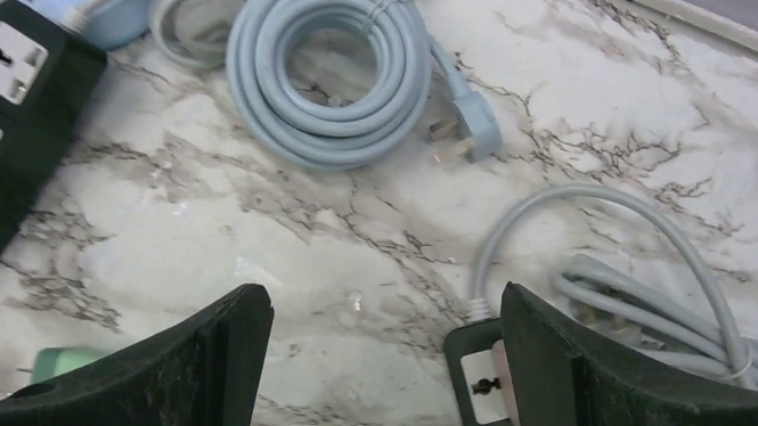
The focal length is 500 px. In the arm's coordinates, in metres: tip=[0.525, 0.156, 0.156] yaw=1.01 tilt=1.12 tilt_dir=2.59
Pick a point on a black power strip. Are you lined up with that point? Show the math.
Black power strip: at (0, 137)
Spot straight below the gripper: (397, 324)
Offset right in the picture: about -0.211 m
Offset up in the picture: about 0.095 m
Picture right, in the arm's axes = (cos(yaw), sin(yaw)) = (cos(1.01), sin(1.01)) = (0.532, 0.847)
Picture up, in the arm's axes = (-sin(yaw), cos(yaw)) = (-0.847, 0.532)
Move = offset right * picture right + offset up * picture up = -0.211 * (0.532, 0.847) + 0.095 * (-0.847, 0.532) = (-0.193, -0.128) m
New position = tip + move = (0.525, 0.156) + (-0.193, -0.128) = (0.332, 0.028) m
Length of the move = sqrt((-0.193)^2 + (-0.128)^2) = 0.232 m
Lined up (within 0.02 m)? 0.232 >= 0.02, so no
